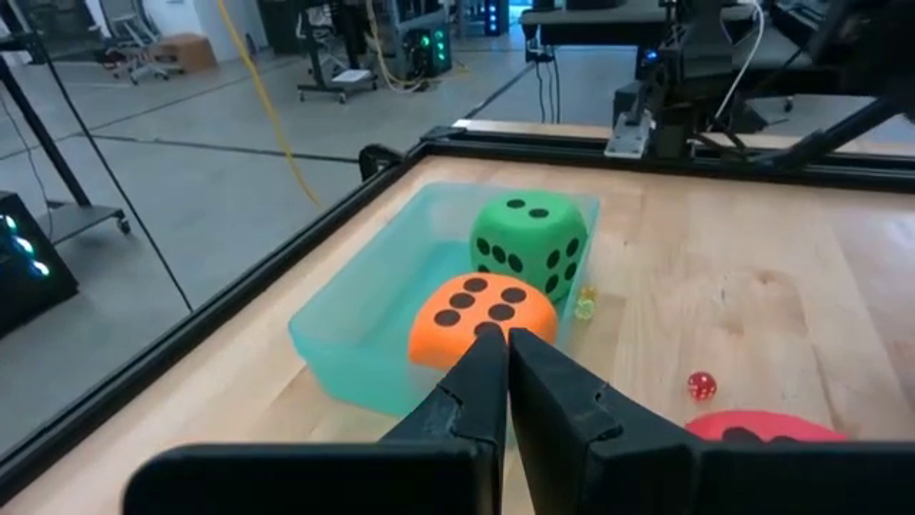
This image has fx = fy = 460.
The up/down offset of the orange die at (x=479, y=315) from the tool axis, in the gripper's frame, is 78mm down.
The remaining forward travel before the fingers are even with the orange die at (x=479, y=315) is 171mm.
